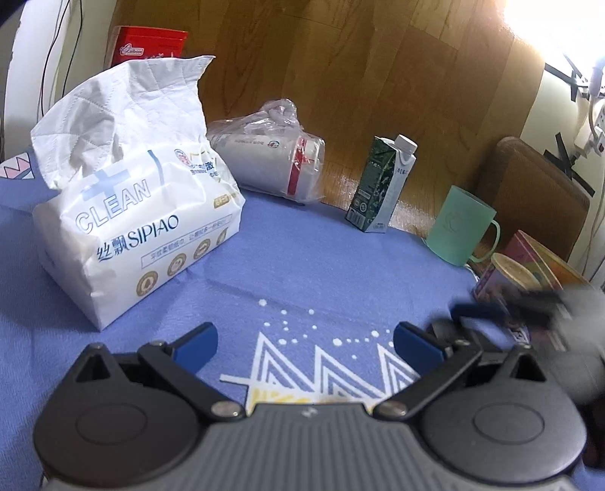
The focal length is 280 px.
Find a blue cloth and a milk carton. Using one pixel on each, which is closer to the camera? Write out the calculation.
Blue cloth: at (321, 264), depth ~ 25.0 cm
Milk carton: at (382, 185), depth ~ 32.7 cm
Depths: 25.0 < 32.7
Closer to the camera: blue cloth
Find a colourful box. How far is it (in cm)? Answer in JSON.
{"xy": [529, 264], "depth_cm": 31.4}
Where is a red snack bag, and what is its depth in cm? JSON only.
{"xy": [147, 45], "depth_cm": 20.3}
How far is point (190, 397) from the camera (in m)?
0.06
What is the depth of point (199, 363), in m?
0.11
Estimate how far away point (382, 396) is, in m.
0.15
